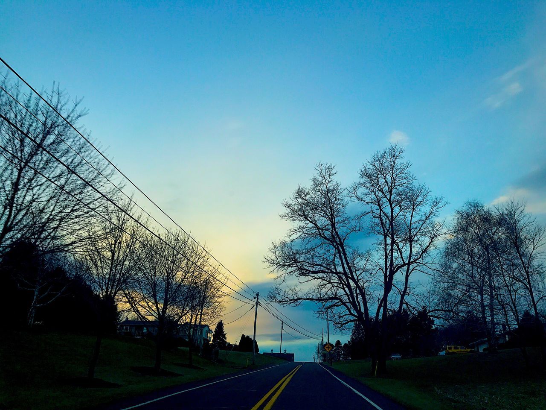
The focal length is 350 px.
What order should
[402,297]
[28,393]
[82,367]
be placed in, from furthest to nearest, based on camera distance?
[402,297], [82,367], [28,393]

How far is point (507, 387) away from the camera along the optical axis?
16.8 metres

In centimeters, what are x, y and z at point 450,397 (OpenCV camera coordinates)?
(684, 740, 1360)

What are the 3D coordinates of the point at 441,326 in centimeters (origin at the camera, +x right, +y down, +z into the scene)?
(1109, 797, 2320)

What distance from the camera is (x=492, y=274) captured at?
838 inches

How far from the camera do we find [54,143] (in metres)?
9.57

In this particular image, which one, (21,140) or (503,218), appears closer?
(21,140)

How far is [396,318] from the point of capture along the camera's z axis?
24.4 metres

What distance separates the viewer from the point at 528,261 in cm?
2116

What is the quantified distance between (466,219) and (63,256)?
1032 inches

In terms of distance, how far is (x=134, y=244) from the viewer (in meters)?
18.2

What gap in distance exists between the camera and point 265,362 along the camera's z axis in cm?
6769

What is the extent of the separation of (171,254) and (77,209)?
17.2 meters

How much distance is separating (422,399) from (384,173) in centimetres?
1676

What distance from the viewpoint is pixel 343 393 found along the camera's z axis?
13594 mm

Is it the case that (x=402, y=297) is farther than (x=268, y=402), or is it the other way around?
(x=402, y=297)

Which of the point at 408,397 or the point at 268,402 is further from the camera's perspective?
the point at 408,397

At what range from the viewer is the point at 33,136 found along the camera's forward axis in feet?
30.5

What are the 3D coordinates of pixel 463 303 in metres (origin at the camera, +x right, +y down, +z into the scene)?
(11.63, 5.99, 21.61)

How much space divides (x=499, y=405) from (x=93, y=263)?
1646 centimetres

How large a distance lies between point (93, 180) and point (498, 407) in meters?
14.6

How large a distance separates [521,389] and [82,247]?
18.9m

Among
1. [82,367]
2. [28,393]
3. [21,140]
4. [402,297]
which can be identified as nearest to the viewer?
[21,140]
